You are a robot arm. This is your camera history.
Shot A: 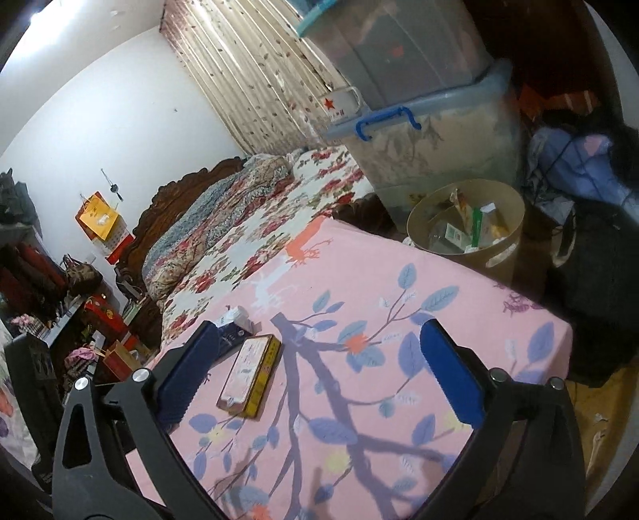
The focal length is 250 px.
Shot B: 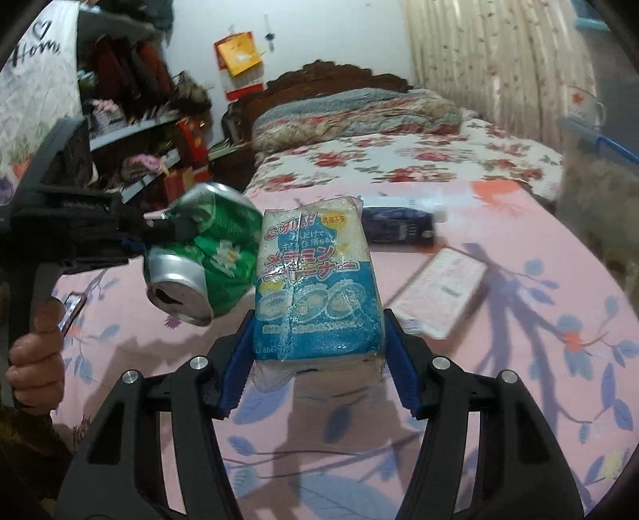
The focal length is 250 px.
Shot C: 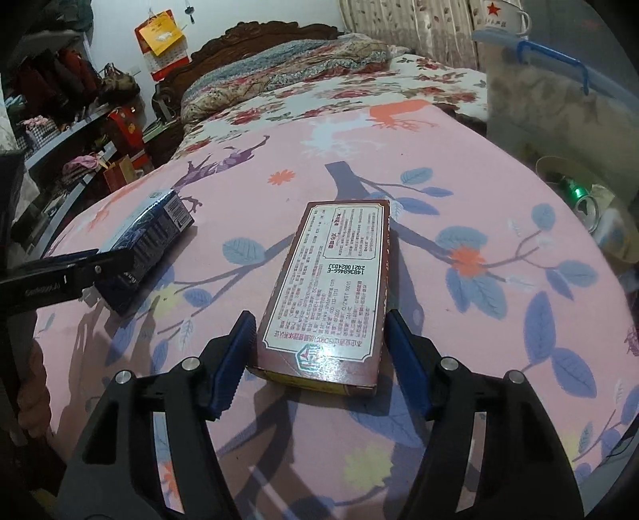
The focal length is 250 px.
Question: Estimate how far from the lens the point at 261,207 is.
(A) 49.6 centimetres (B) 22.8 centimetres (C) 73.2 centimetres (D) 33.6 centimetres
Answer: B

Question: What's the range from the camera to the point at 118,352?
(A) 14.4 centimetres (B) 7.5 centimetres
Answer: A

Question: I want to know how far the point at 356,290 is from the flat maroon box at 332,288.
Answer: 1.2 centimetres

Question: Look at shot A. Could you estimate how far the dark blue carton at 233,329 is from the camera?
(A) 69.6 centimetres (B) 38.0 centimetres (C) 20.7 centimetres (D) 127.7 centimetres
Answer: B

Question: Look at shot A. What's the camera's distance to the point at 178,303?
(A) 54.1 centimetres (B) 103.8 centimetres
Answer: B

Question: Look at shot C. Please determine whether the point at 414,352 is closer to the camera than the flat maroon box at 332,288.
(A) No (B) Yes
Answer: B

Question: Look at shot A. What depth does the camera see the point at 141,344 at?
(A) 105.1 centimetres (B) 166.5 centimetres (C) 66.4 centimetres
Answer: B

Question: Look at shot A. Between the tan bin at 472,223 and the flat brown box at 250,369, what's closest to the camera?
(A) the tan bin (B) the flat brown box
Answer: B

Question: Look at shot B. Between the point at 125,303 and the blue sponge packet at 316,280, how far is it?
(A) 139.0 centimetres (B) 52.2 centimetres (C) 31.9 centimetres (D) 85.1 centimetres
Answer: C

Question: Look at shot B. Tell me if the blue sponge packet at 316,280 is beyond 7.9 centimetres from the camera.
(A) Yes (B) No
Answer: A

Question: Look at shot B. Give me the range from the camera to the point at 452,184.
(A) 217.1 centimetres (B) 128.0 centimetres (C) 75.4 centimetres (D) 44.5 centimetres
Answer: D

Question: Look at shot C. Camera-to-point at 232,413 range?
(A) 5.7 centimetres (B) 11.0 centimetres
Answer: B

